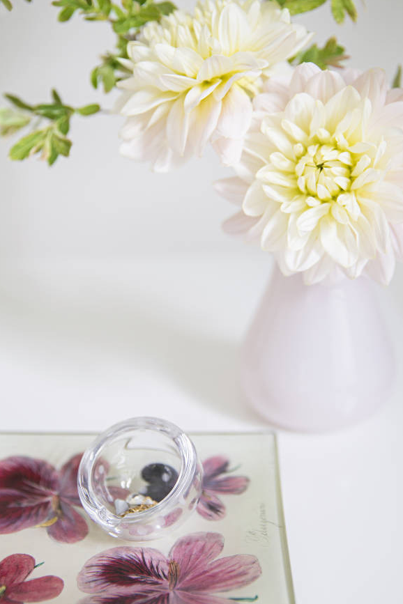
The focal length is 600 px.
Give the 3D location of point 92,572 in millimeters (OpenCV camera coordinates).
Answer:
(-65, 160, 359)

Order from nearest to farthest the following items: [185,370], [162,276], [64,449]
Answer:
[64,449], [185,370], [162,276]

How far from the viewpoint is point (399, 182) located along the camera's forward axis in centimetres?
32

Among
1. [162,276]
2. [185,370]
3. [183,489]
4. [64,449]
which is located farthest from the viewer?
[162,276]

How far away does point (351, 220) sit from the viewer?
0.32 m

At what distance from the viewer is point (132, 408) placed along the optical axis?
1.61 feet

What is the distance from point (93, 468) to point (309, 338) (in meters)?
0.17

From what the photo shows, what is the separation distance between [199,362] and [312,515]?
18 centimetres

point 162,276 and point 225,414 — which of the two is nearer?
point 225,414

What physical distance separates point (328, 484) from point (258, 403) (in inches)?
3.0

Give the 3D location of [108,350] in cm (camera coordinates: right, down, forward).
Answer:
(-9, 4, 55)

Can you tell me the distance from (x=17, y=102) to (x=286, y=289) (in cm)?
23

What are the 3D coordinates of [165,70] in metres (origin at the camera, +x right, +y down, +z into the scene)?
(-0.02, -0.12, 0.31)

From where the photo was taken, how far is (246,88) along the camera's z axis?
335 millimetres

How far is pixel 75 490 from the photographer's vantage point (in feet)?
1.34

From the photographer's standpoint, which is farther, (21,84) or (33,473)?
(21,84)

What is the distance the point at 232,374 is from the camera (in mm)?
522

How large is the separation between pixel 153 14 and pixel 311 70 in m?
0.11

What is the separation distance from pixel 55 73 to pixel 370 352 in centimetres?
39

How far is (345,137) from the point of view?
32 cm

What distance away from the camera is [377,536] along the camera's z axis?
390mm

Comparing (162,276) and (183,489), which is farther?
(162,276)

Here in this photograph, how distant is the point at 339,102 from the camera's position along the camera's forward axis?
308 millimetres
